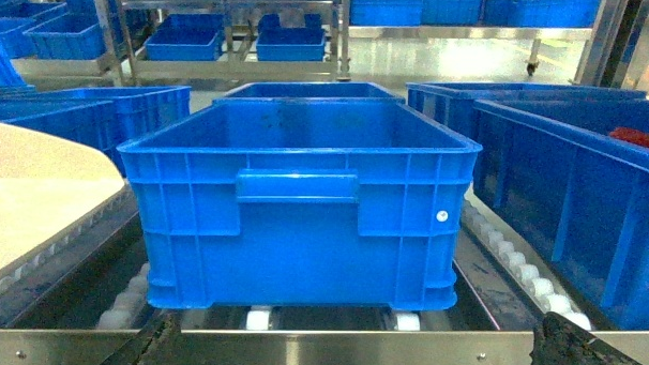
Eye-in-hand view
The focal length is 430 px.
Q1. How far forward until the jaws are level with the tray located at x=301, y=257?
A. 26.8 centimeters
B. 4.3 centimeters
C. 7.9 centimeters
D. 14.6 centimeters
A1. A

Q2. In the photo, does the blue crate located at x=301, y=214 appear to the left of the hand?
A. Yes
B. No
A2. A

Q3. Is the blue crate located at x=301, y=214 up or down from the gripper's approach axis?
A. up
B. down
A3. B

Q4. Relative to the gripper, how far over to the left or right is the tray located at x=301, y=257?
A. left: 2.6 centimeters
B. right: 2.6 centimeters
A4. A

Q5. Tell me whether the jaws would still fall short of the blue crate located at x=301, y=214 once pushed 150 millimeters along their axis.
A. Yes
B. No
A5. A

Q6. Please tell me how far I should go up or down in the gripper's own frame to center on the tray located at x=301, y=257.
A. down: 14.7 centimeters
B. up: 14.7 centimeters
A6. A

